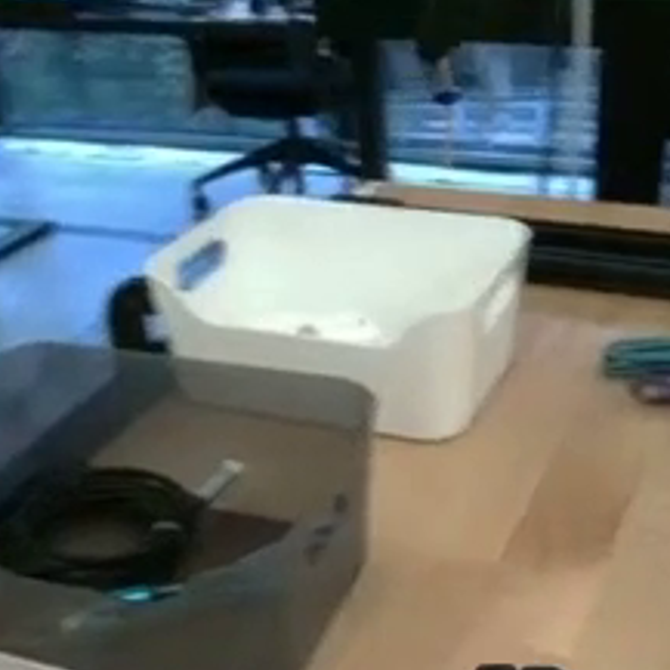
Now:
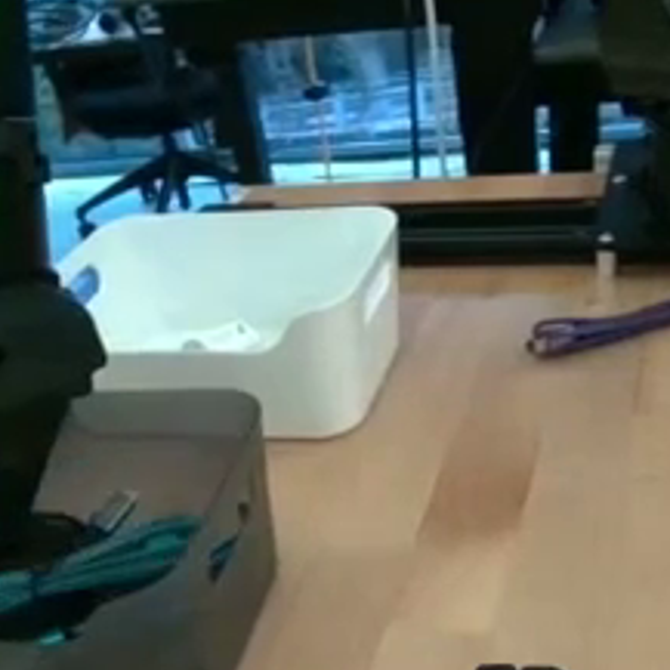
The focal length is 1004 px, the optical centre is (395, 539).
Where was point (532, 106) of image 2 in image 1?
[662, 139]
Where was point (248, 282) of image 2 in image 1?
[370, 276]
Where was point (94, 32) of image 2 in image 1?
[240, 11]
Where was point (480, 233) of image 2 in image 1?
[605, 259]
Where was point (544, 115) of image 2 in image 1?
out of view
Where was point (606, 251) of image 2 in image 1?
out of view
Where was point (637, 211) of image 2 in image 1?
out of view
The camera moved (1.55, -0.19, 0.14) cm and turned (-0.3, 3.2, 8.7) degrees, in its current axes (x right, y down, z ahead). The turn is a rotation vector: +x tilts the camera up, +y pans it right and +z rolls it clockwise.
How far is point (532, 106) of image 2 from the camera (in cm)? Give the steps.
Match in image 1: (662, 139)
Lens distortion: small
Without the rotation = (662, 139) rotated by (0.3, -3.2, -8.7) degrees = (541, 106)
Parallax in x = 541 - 532 = 9 px, too small to triangulate
Depth ≈ 96.9 cm
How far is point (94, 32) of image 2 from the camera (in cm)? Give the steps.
Match in image 1: (240, 11)
Lens distortion: small
Without the rotation = (240, 11) rotated by (0.3, -3.2, -8.7) degrees = (102, 32)
Parallax in x = 102 - 94 = 8 px, too small to triangulate
Depth ≈ 186.9 cm
